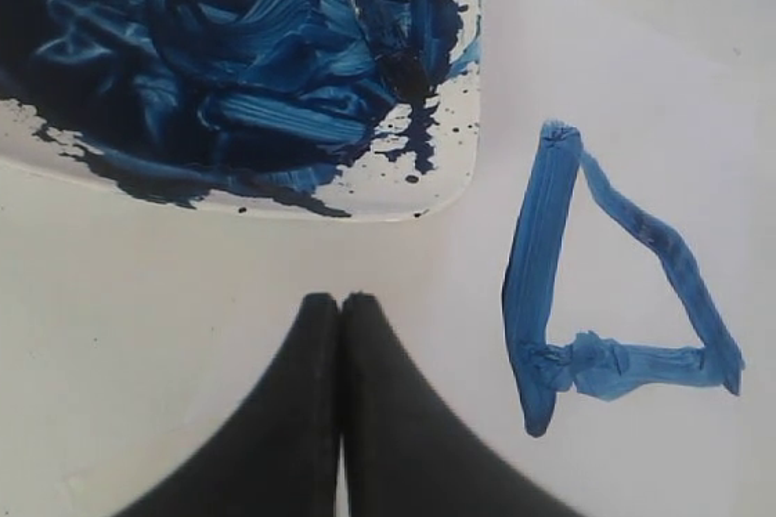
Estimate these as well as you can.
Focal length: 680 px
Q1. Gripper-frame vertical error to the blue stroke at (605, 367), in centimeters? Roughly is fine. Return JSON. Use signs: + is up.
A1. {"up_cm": -11}

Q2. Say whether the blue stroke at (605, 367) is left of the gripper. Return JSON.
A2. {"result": false}

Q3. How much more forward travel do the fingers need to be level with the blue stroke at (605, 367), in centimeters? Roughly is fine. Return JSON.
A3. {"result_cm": 13}

